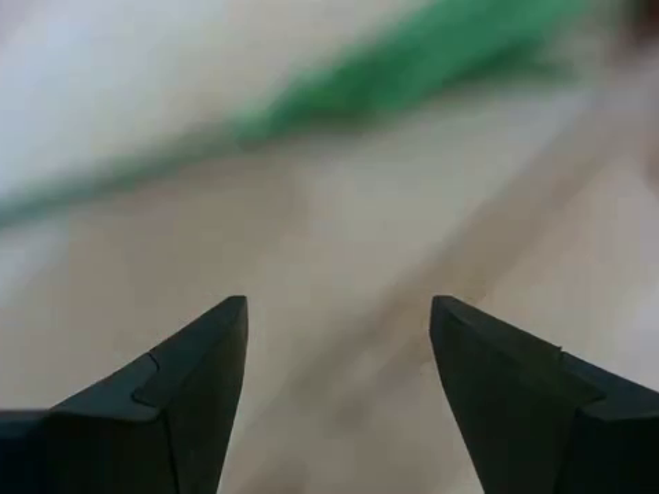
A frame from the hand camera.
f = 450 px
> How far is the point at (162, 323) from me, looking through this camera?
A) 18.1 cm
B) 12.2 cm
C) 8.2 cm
B
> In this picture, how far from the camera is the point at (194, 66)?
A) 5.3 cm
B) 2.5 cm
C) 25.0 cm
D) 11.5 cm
D
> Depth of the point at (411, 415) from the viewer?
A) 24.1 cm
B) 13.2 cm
B
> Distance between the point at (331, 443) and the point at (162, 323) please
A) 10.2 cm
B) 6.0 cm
B
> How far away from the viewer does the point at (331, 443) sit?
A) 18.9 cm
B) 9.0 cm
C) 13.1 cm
C
